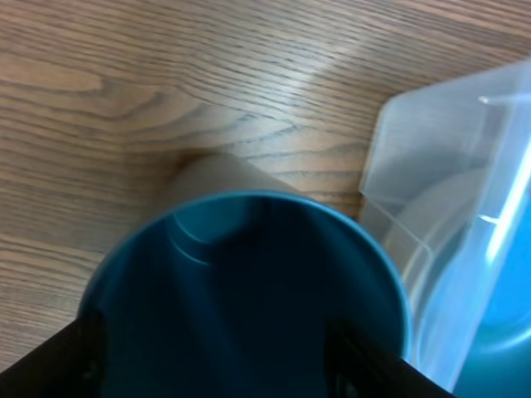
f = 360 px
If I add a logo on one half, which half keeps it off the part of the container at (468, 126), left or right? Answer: left
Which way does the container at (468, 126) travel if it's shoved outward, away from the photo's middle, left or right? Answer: right
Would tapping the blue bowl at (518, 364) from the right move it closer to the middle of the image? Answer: yes
